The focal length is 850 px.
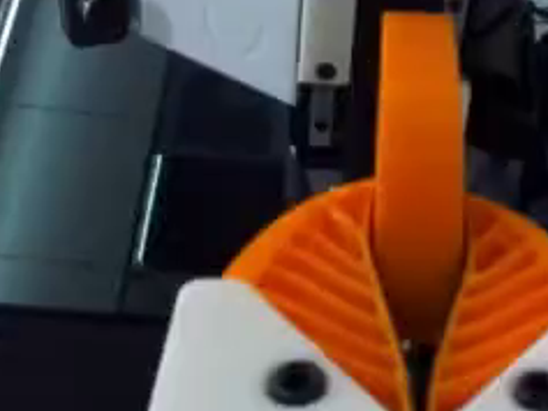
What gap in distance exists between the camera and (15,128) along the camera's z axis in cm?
320.0

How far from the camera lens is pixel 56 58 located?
3336 mm

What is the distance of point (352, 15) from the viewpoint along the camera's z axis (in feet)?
0.973

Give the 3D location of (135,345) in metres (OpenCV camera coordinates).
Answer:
(-0.293, 0.301, 1.923)

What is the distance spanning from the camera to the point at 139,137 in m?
3.250

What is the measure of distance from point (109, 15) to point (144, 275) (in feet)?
8.936

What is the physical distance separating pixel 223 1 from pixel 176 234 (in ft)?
9.224

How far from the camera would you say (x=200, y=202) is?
10.442 feet

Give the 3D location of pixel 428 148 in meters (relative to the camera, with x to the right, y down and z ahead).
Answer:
(0.028, -0.010, 0.149)

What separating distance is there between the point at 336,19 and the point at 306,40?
0.048 ft

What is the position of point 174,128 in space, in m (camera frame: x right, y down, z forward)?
(-0.372, -0.300, 3.315)

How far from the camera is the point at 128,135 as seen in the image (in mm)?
3250

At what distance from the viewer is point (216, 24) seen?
0.352m

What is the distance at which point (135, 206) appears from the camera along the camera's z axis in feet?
10.284

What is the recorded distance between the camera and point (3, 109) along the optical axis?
3.222 m

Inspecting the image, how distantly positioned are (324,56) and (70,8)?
5.17 inches
